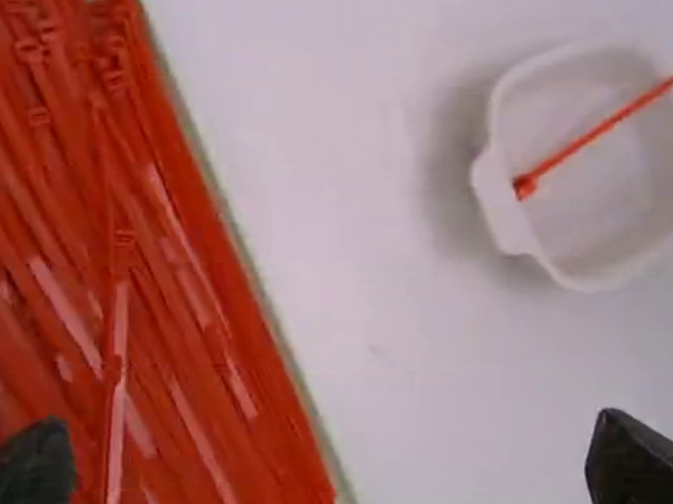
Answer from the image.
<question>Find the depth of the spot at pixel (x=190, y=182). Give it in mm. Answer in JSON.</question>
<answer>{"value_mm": 279}</answer>
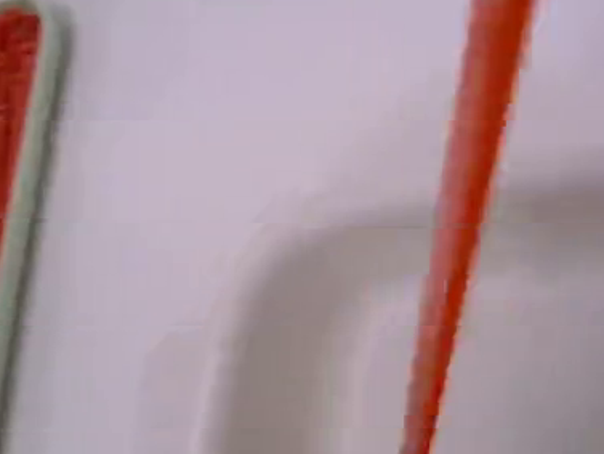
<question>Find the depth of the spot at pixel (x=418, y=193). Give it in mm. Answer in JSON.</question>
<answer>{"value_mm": 169}</answer>
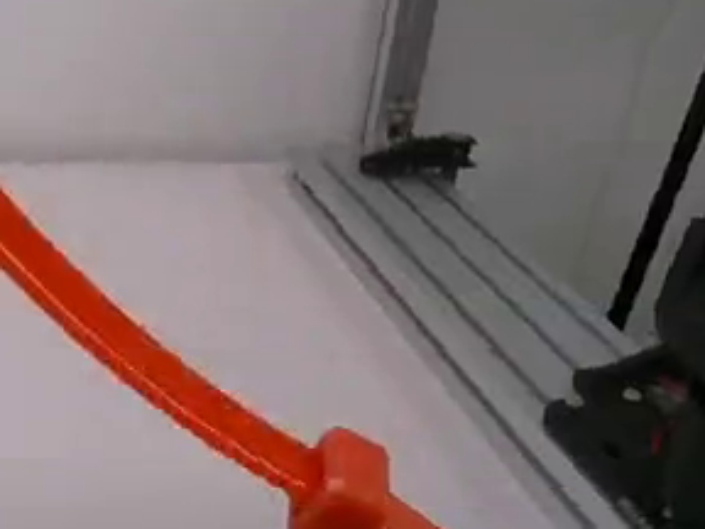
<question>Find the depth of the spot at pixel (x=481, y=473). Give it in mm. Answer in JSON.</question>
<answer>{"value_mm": 544}</answer>
